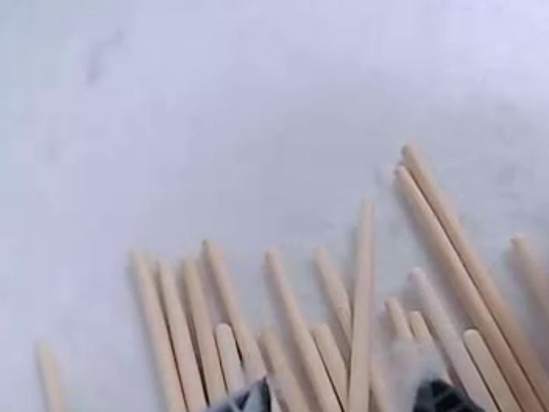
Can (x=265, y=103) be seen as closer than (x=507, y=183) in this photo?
No

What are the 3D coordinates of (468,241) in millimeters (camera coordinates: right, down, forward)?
(60, 11, 216)

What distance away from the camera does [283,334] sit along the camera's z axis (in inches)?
8.34

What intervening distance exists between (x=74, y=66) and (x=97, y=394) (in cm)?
13.0

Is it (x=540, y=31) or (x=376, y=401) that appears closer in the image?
(x=376, y=401)

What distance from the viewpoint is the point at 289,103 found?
25.4 cm

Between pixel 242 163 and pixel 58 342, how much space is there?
84 millimetres

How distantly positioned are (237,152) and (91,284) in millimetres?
66

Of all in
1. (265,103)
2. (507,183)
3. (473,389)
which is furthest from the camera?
(265,103)

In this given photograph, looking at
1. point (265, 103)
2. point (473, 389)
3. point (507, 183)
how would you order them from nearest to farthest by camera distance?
point (473, 389) < point (507, 183) < point (265, 103)

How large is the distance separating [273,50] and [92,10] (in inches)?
3.10

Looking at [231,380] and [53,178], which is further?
[53,178]

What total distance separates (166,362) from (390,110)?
0.372 feet

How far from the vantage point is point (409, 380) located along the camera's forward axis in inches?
7.80

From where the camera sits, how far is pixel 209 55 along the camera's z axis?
0.889 ft

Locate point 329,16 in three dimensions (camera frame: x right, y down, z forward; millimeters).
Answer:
(21, -70, 270)

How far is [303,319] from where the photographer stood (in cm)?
21.3

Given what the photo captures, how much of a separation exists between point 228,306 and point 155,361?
28mm

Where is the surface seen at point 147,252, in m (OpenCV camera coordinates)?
(-0.042, 0.015, 0.234)

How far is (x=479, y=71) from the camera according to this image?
9.68 inches

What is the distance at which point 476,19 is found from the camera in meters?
0.257

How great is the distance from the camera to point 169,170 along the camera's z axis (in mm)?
249

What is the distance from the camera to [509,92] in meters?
0.240
